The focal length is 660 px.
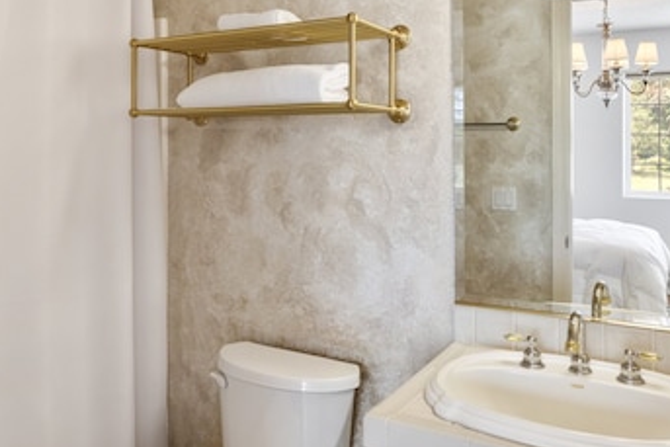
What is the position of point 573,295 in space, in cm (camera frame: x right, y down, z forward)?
(57, 17, 168)

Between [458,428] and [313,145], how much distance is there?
36.2 inches

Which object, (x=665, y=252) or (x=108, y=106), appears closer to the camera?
(x=665, y=252)

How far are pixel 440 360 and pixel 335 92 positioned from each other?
0.70 m

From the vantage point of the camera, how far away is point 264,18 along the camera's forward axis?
5.47ft

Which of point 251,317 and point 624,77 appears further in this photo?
point 251,317

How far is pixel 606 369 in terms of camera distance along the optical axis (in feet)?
5.09

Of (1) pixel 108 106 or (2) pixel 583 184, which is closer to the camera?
(2) pixel 583 184

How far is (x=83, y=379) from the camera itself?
1973 mm

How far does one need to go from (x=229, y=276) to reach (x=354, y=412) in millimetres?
565

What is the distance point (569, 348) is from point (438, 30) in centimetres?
84

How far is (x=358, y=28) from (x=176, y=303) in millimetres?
1142

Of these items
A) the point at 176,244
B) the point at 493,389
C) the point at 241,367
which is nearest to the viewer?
the point at 493,389

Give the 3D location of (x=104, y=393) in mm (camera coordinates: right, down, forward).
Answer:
(-710, 515, 2048)

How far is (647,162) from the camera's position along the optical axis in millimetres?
1574

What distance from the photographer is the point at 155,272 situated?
216cm

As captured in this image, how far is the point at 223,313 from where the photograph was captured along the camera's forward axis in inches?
84.4

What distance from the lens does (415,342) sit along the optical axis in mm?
1832

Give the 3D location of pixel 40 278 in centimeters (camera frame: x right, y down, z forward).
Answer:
(-83, 15, 182)

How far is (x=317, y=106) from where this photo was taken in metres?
1.62

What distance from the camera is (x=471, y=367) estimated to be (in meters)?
1.56

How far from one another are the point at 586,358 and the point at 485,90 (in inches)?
26.8

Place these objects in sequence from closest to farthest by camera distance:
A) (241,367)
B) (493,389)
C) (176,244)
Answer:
(493,389) → (241,367) → (176,244)
